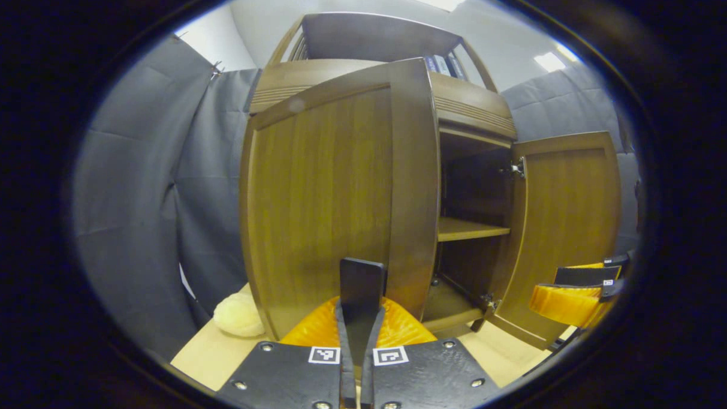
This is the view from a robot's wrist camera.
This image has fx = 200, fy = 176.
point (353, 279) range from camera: 11 cm
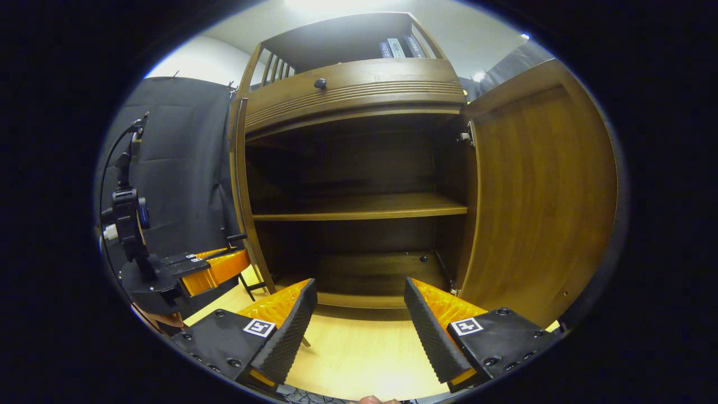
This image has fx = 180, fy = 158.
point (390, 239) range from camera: 67 cm
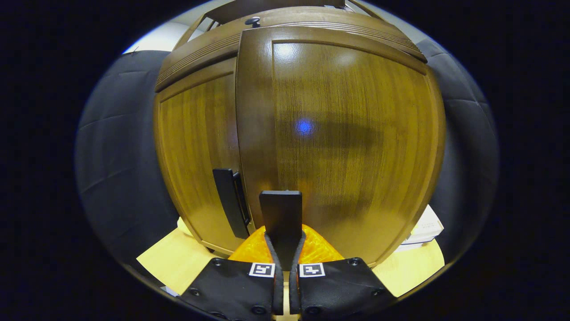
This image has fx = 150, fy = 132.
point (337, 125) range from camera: 15 cm
